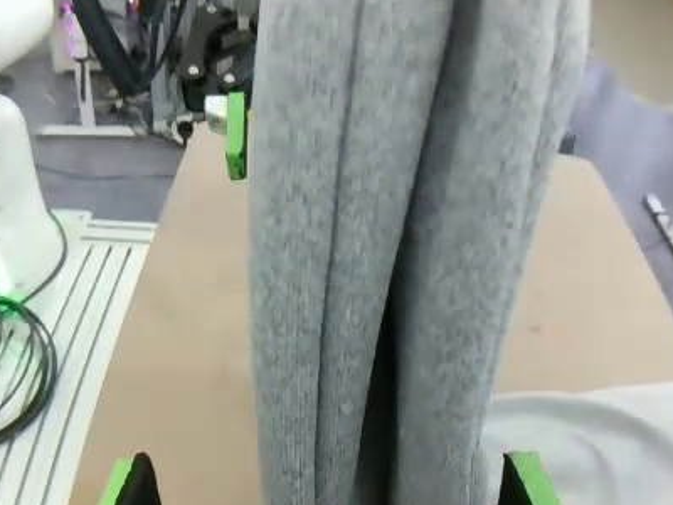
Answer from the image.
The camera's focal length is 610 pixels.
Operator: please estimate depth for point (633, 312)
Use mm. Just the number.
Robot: 626
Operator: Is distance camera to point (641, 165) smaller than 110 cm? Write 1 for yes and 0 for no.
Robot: 0
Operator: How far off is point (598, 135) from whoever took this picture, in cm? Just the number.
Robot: 292.2
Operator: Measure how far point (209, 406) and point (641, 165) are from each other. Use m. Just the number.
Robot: 2.814
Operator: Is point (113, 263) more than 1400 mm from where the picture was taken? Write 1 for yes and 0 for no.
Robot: 0
